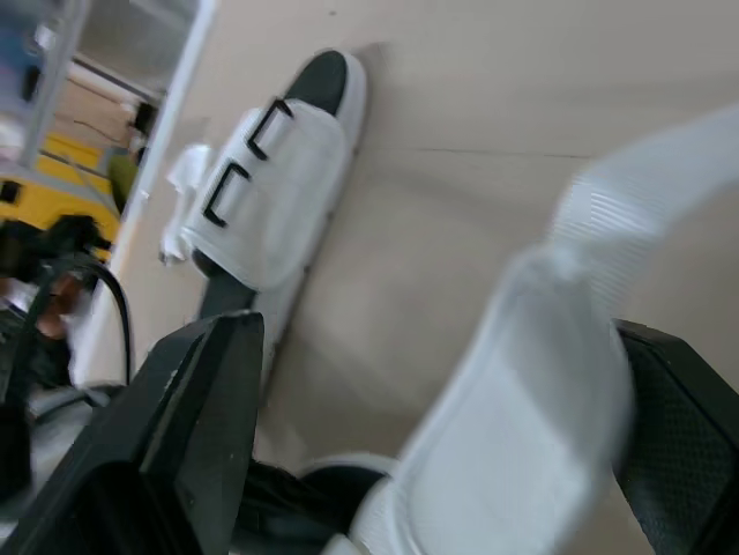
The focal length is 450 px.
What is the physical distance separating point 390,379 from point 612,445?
123mm

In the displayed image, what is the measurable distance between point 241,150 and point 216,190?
0.084 feet

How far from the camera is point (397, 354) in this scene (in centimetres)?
19.6

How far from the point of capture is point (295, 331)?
258mm

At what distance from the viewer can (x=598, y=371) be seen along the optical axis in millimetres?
77

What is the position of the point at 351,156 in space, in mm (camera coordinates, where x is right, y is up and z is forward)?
(-11, 73, 264)

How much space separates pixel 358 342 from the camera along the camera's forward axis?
0.712 ft

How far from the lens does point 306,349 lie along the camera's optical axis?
24.5cm

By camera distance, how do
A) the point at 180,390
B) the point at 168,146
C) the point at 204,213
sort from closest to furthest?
1. the point at 180,390
2. the point at 204,213
3. the point at 168,146

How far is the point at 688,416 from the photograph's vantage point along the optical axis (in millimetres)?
65

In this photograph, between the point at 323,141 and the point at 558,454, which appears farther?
the point at 323,141

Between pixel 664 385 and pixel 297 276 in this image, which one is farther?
pixel 297 276

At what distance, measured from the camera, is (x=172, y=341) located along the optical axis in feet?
0.25

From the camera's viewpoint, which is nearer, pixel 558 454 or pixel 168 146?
pixel 558 454

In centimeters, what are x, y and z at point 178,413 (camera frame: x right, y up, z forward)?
(-2.6, -1.8, 6.0)

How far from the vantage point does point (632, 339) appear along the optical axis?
76 mm

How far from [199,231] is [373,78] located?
143mm

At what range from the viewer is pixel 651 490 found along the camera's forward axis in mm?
72

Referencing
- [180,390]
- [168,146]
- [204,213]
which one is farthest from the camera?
[168,146]

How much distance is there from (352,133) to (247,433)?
212 mm

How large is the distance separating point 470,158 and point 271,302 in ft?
0.43

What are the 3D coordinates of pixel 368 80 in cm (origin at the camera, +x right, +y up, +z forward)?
(-0.1, 12.6, 28.1)

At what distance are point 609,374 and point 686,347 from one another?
0.01m
